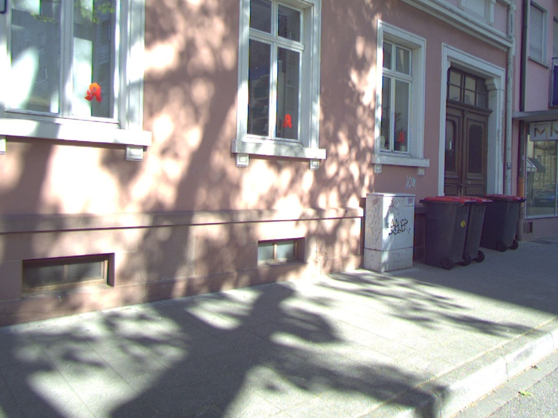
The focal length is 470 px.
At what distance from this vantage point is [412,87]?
25.7ft

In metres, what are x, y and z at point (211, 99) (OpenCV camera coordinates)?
(-0.75, -1.17, 5.09)

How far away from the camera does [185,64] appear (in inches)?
191

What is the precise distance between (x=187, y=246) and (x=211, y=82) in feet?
5.74

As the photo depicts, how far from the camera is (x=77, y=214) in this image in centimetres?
417

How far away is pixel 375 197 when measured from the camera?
6.69m

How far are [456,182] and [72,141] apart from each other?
7.18 m

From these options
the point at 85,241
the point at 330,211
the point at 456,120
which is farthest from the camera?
the point at 456,120

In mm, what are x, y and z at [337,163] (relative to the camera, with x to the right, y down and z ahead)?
(818, -621, 6445)

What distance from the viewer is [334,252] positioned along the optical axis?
253 inches

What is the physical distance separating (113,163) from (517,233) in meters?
8.98

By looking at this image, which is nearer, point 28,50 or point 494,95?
point 28,50

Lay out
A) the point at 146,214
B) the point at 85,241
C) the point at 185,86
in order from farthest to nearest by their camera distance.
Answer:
1. the point at 185,86
2. the point at 146,214
3. the point at 85,241

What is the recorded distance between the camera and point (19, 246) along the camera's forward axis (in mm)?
3899

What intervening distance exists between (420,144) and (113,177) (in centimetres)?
526

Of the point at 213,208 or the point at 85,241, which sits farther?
the point at 213,208

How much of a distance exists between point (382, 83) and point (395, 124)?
1177 mm

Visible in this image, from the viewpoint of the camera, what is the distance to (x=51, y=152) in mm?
4074

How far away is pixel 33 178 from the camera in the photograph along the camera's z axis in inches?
158

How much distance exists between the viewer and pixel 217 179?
205 inches

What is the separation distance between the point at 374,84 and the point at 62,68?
4377 millimetres

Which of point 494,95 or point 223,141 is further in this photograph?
point 494,95

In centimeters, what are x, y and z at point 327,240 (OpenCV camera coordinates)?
(66, 41, 631)
